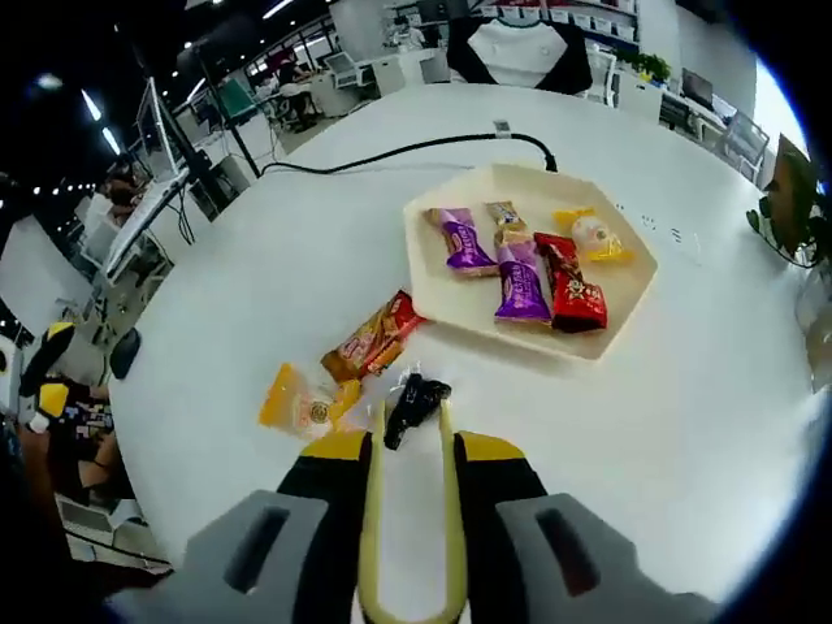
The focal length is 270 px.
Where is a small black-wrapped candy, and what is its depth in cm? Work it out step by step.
Location: (414, 397)
Opposite edges: (395, 405), (427, 421)
Apparent size = √((427 - 395)² + (421 - 405)²) = 36 px
Real size ≈ 2.2 cm
Depth = focal length × real size / apparent size = 270 × 2.2 / 36 = 16.5 cm
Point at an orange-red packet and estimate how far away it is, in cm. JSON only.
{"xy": [375, 337], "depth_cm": 19.0}
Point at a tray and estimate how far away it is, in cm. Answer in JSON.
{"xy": [625, 294], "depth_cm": 15.9}
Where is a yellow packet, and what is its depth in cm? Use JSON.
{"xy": [297, 402], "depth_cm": 17.0}
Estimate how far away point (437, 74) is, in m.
2.466
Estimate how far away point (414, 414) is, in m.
0.155
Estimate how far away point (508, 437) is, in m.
0.146
